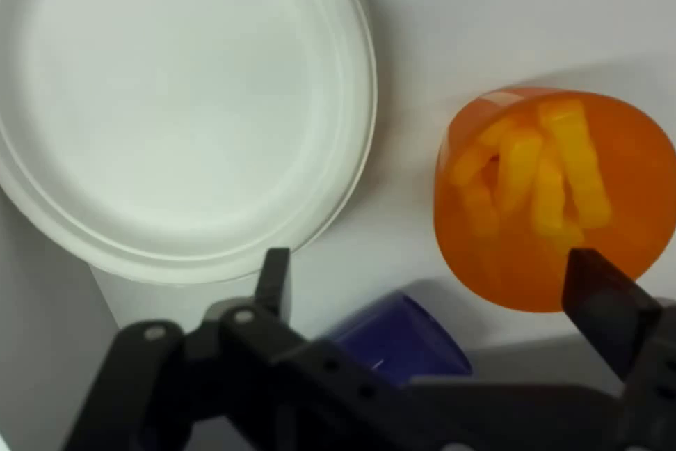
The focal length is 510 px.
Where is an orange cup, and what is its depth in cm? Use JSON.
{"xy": [537, 198], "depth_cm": 18.4}
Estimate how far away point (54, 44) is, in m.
0.220
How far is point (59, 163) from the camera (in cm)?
24.2
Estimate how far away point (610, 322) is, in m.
0.134
